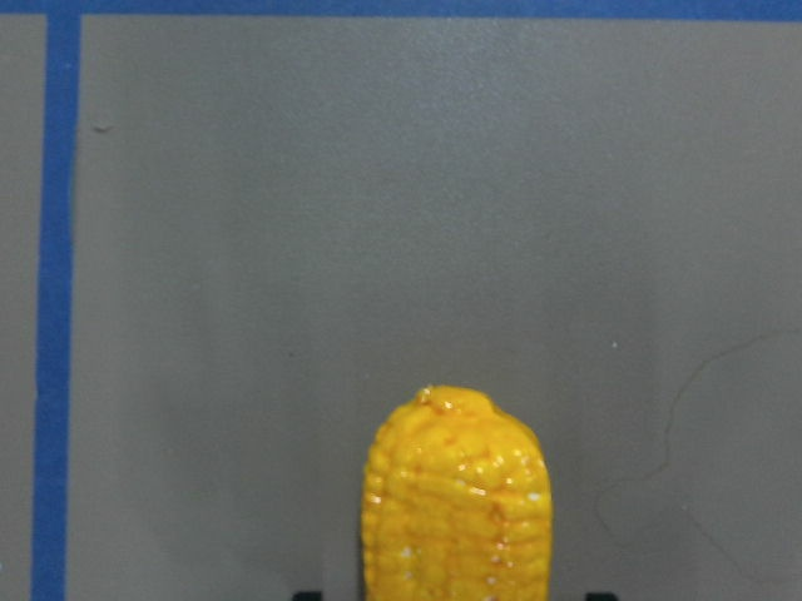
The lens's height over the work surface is 165 millimeters.
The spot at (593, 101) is 0 millimeters above the work surface.
